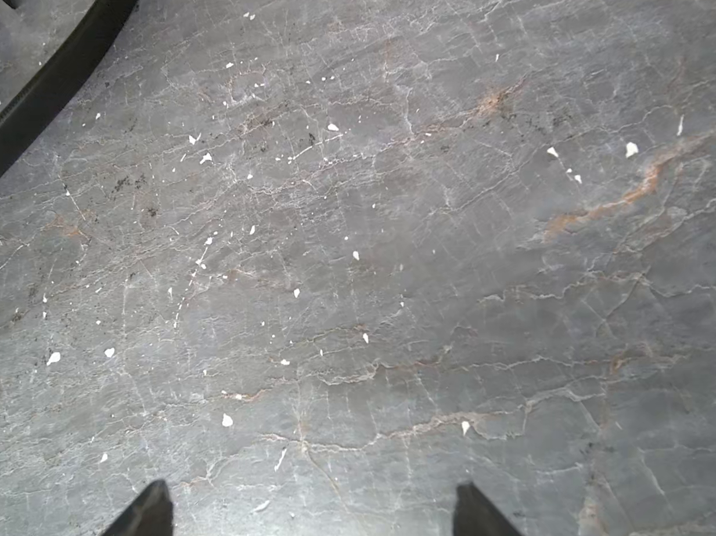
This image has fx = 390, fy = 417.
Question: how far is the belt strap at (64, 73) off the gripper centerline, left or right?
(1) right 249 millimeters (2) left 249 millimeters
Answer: (2)

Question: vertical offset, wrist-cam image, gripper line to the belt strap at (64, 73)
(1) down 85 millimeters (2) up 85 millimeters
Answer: (2)

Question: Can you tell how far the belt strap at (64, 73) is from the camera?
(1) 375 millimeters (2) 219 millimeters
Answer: (1)

